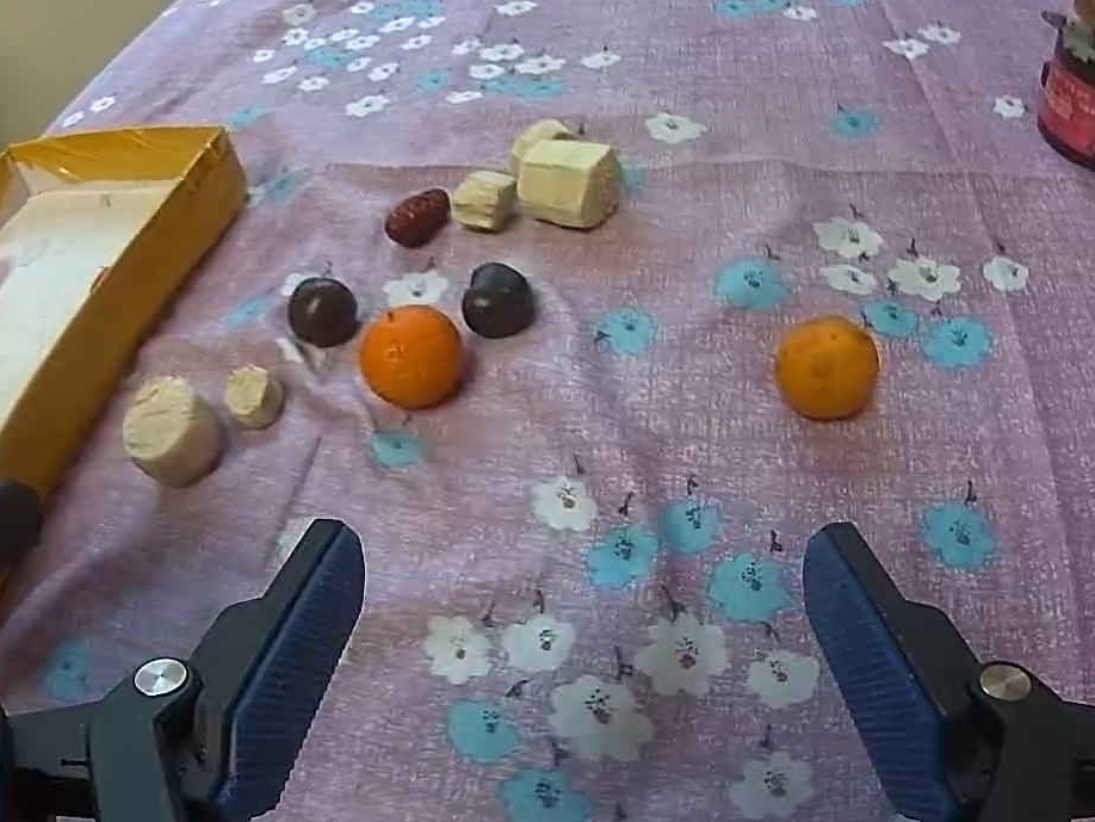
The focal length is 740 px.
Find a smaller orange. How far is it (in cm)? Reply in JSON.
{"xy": [829, 362], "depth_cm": 20.5}
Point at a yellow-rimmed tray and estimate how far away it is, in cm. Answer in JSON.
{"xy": [93, 227], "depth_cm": 36.4}
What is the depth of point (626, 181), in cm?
30.6
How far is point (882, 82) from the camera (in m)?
0.338
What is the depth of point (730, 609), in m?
0.185
